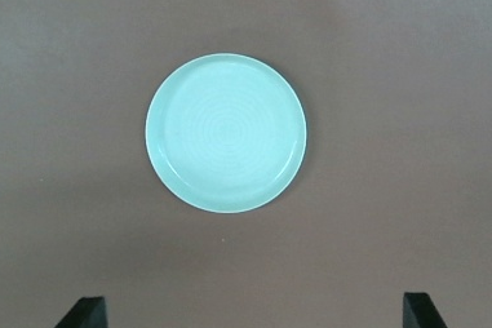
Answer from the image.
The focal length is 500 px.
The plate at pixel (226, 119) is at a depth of 0.58 m.
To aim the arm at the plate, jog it 0.06 m left and 0.02 m up.
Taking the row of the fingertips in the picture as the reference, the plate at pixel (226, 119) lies above it.
